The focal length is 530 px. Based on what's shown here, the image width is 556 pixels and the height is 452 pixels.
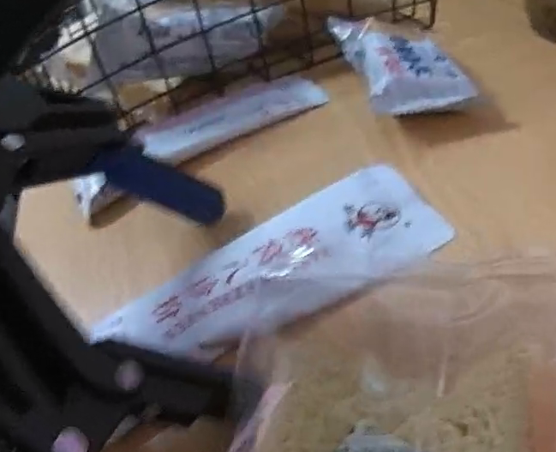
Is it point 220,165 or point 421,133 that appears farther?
point 220,165

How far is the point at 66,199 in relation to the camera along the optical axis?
0.305m

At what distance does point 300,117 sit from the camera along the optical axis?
0.286 metres

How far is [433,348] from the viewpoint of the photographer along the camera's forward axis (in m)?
0.140

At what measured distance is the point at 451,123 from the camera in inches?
9.65

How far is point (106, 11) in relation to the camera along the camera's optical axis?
0.263m

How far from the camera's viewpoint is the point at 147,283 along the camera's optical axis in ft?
0.722

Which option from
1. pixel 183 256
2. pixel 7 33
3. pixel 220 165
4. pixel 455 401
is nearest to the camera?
pixel 7 33

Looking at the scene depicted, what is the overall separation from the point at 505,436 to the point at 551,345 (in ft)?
0.121

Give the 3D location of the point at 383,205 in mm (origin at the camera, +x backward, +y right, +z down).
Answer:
(-203, 40, -8)

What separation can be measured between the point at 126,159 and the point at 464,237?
0.429 ft

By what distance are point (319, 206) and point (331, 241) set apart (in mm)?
21

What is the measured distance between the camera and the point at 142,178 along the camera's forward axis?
204 mm

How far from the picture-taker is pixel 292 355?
155 millimetres

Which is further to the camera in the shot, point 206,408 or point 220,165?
point 220,165

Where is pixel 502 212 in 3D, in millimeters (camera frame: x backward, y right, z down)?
(-190, 85, -7)

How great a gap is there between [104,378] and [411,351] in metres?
0.083

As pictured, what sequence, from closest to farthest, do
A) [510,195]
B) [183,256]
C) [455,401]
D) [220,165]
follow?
1. [455,401]
2. [510,195]
3. [183,256]
4. [220,165]

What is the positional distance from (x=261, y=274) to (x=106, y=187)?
0.408 feet

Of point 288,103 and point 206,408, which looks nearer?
point 206,408

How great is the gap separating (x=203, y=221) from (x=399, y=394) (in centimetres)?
12.7

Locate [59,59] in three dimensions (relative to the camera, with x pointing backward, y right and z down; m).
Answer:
(-0.327, -0.151, -0.117)

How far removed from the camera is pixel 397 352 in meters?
0.143
